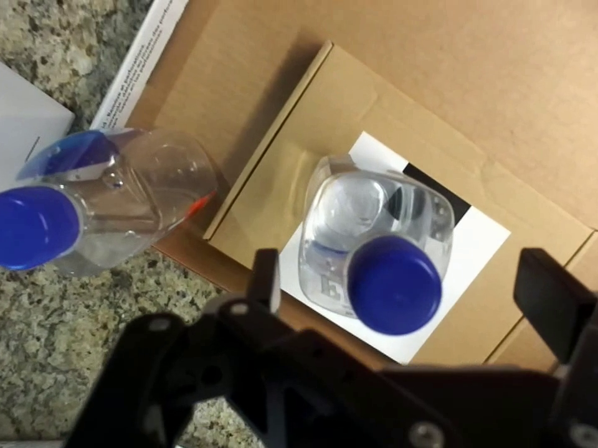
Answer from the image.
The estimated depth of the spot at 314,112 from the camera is 30.5 cm.
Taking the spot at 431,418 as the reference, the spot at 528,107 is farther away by 24.9 cm.
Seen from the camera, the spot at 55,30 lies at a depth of 33.1 cm.
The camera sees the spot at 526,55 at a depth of 31.3 cm.
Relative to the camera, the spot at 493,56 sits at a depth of 31.5 cm.
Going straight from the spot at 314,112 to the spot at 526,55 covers 15.5 cm.
